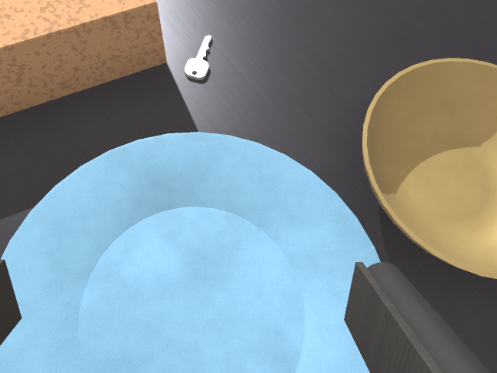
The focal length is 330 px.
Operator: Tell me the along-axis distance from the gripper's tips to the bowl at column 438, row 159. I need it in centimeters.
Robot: 17.4 cm
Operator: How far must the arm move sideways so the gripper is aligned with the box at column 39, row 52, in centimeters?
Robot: Left by 11.2 cm
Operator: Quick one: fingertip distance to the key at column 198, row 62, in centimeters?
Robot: 23.7 cm
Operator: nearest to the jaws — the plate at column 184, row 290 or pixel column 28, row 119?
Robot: The plate at column 184, row 290
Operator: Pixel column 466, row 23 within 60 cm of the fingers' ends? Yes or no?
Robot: Yes
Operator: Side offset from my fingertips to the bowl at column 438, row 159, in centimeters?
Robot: Right by 18.2 cm
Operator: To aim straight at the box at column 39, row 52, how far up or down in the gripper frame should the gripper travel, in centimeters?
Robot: Up by 6.8 cm
